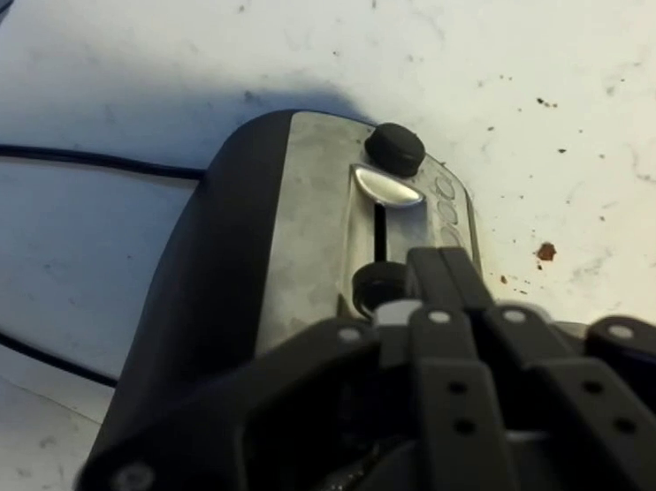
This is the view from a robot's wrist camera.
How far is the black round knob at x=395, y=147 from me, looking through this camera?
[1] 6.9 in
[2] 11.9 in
[2] 11.9 in
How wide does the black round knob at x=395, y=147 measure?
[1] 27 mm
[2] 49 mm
[1] 27 mm
